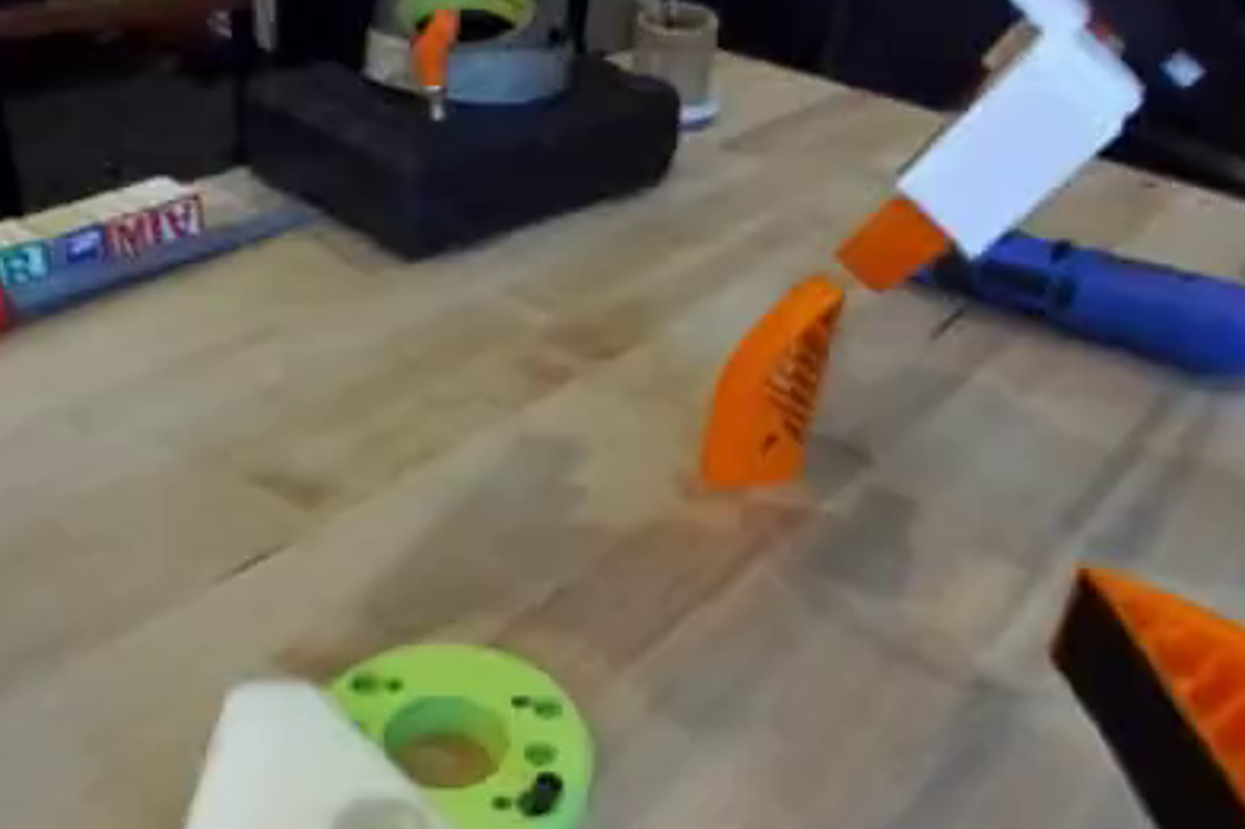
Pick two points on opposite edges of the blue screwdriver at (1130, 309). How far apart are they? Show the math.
Actual size ≈ 4.5 cm
Opposite edges: (1121, 347), (1142, 261)
Apparent size = sqrt((1142 - 1121)^2 + (347 - 261)^2) = 89 px
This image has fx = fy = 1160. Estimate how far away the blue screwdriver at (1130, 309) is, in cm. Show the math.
Distance from the camera = focal length * actual size / apparent size = 1160 * 4.5 / 89 = 58.7 cm
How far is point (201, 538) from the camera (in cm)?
44.5
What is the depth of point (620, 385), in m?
0.56
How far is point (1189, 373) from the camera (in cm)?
61.1
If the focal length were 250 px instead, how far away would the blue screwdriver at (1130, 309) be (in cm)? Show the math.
Distance from the camera = focal length * actual size / apparent size = 250 * 4.5 / 89 = 12.6 cm
